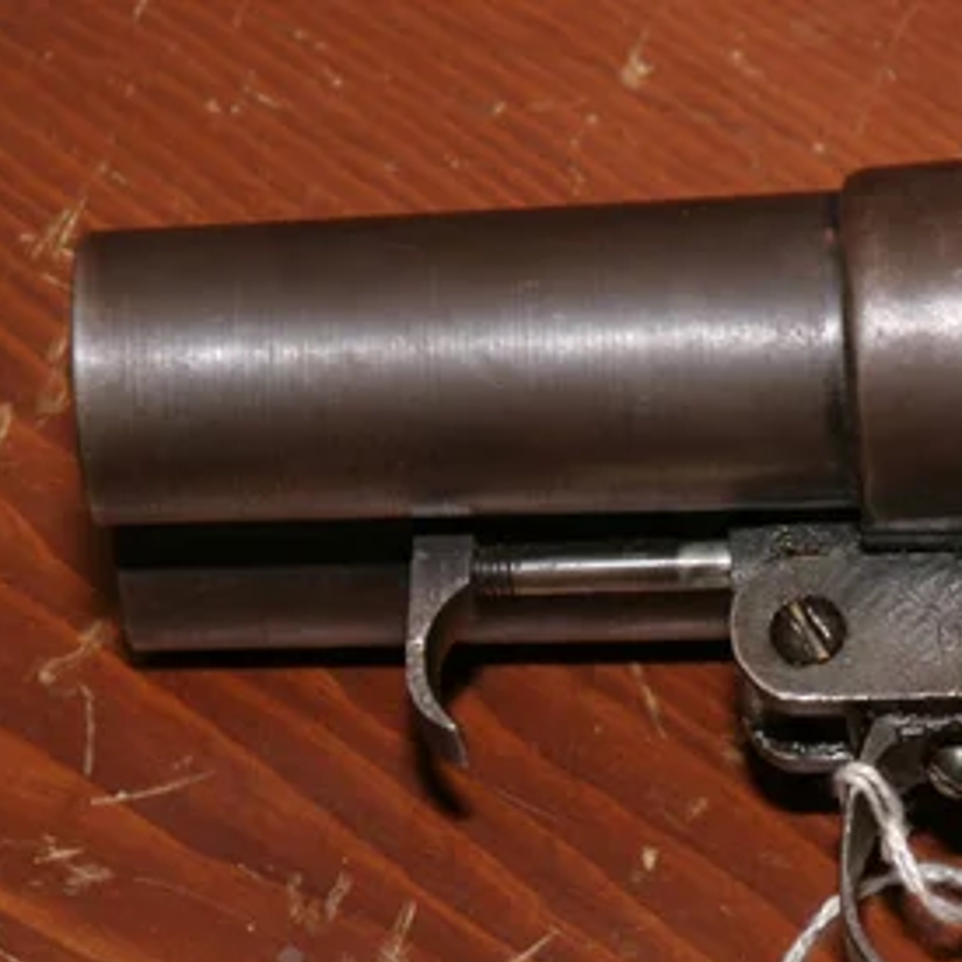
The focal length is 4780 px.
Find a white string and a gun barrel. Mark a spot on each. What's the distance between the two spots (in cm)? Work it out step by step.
White string: at (904, 872), depth ≈ 56.8 cm
Gun barrel: at (467, 365), depth ≈ 53.5 cm
Offset across the image ≈ 7.4 cm
Depth offset = 56.8 − 53.5 = 3.3 cm
Distance = √(offset across the image² + depth offset²) = √(7.4² + 3.3²) = 8.1 cm
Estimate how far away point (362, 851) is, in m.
0.595
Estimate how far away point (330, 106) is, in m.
0.636
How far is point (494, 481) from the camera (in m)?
0.541
